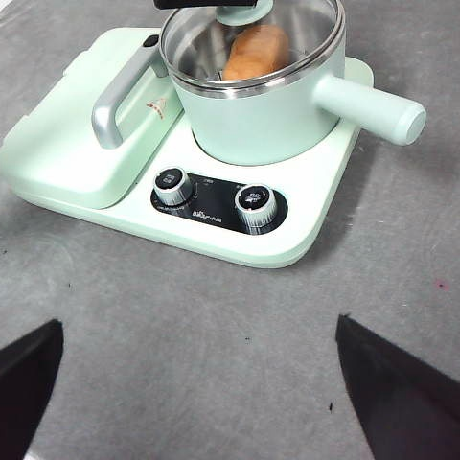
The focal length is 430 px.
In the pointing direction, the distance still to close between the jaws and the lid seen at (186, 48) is 33.4 cm.
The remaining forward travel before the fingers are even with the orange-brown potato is 29.8 cm.
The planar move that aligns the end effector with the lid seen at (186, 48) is 1.2 cm to the left and 8.3 cm up.
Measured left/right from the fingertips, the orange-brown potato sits 5.3 cm to the right.
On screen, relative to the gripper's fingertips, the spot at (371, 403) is lower.
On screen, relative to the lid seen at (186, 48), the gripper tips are lower.
